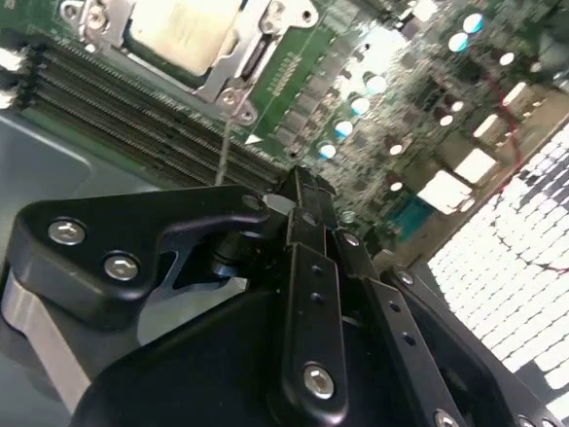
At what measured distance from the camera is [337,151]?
0.211 metres

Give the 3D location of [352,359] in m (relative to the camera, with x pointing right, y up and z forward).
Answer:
(0.014, -0.030, 0.079)

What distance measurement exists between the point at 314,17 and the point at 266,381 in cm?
16.4

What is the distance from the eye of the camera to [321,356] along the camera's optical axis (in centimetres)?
6.7

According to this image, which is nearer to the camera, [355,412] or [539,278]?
[355,412]

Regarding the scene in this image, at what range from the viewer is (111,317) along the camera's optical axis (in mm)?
66

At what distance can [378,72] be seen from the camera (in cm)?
19.0

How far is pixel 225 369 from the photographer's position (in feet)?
0.212

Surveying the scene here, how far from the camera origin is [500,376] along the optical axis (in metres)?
0.089

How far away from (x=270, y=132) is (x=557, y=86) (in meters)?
0.135

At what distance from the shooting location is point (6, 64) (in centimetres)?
16.9

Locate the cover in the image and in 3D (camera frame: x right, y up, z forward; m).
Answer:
(250, 45), at (-0.016, 0.078, 0.178)

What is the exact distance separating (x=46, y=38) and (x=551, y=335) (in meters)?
0.244

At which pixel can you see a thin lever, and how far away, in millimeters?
(225, 142), 206 millimeters

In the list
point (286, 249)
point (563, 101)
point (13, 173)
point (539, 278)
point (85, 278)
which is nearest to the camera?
point (85, 278)

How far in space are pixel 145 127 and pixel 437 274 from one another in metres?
0.168

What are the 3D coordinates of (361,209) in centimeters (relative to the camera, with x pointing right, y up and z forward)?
(4.6, 0.2, 23.0)

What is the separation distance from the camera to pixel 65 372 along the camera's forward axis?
0.064 meters

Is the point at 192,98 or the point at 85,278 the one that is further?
the point at 192,98
